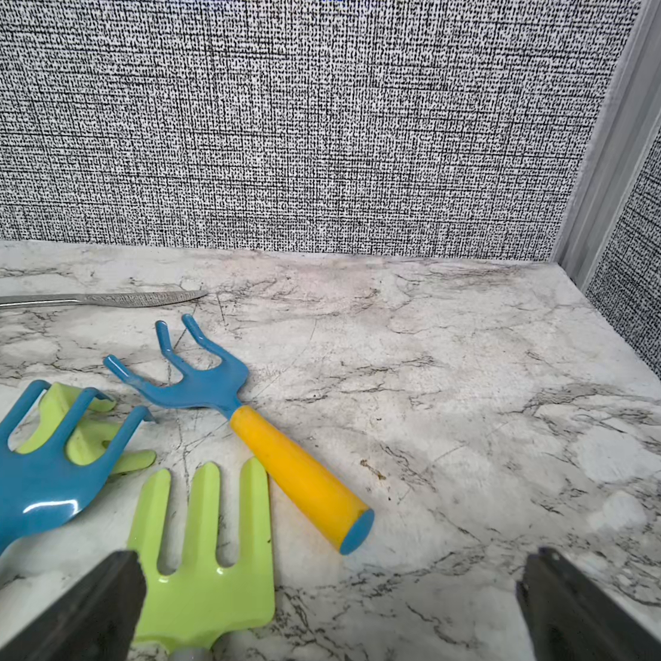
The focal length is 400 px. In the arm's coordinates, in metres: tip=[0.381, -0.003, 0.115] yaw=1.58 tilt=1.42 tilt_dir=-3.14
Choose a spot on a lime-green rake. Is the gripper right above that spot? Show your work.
Lime-green rake: pixel (205, 601)
Going straight down, the gripper lands: below the picture
Gap right in the picture ≈ -0.056 m
Gap up in the picture ≈ 0.039 m
Picture right, in the arm's axes = (cos(yaw), sin(yaw)) = (cos(1.58), sin(1.58)) = (-0.009, 1.000)
Picture up, in the arm's axes = (-sin(yaw), cos(yaw)) = (-1.000, -0.009)
Move = gap right × picture right + gap up × picture up = -0.056 × (-0.009, 1.000) + 0.039 × (-1.000, -0.009) = (-0.038, -0.056) m
Goal = tip + move = (0.381, -0.003) + (-0.038, -0.056) = (0.343, -0.059) m
Distance to move = √((-0.038)² + (-0.056)²) = 0.068 m
Lined up (within 0.02 m)? 0.068 ≥ 0.02, so no
